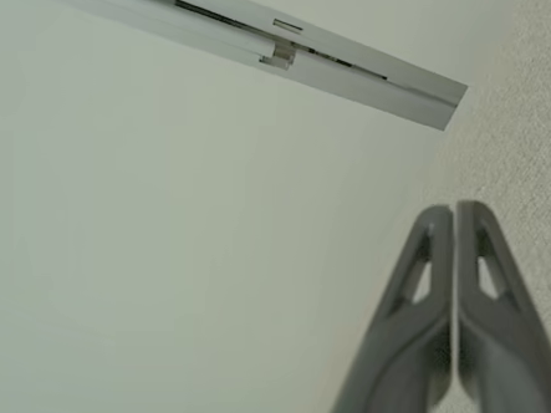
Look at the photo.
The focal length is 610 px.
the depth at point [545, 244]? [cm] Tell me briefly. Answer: Roughly 25.0 centimeters.
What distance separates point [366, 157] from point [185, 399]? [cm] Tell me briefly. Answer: It's about 57.8 centimeters.
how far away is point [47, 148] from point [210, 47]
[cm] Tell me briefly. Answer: approx 26.0 centimeters
